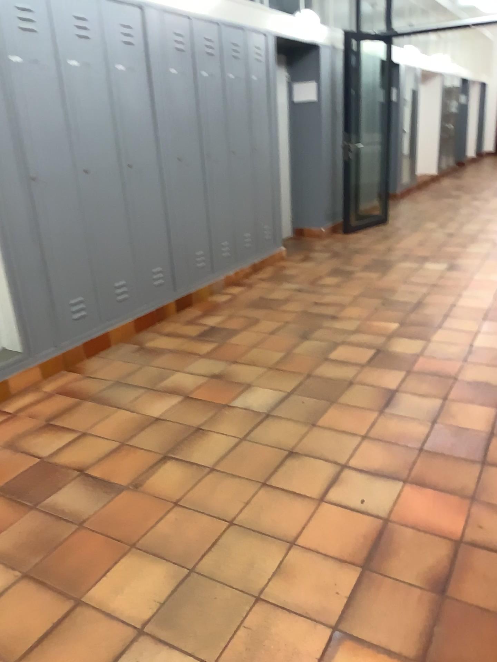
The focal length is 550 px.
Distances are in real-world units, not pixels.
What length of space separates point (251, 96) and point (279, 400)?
322 cm

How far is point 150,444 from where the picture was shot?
2.54m

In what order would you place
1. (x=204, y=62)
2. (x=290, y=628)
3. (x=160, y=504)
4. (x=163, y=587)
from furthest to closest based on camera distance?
(x=204, y=62) → (x=160, y=504) → (x=163, y=587) → (x=290, y=628)

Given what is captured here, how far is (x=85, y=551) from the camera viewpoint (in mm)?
1902

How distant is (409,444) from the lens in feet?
7.97

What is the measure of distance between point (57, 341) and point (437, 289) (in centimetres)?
306

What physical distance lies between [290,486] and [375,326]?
1.96 meters

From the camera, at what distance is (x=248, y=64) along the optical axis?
4.85 metres

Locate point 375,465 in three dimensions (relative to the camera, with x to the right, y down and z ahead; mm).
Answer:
(535, 593, 2293)

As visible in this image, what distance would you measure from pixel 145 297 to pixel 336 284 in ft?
5.83

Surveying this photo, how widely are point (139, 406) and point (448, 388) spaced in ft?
5.41

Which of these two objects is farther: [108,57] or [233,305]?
[233,305]

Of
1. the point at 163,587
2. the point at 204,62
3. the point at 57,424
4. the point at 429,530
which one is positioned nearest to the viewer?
the point at 163,587

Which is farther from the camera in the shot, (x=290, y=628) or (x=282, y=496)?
(x=282, y=496)

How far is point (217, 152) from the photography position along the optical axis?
4656mm

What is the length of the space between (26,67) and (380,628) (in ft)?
10.2

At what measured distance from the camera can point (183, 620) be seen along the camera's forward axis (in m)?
1.60

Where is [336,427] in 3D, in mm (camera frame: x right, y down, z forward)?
(424, 490, 2609)

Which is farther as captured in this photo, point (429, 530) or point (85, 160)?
point (85, 160)

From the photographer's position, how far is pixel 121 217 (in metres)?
3.79

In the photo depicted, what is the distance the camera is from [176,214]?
4312 mm

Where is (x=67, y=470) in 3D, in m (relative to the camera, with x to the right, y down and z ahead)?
(-0.78, 0.63, 2.37)

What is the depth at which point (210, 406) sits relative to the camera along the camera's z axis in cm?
288
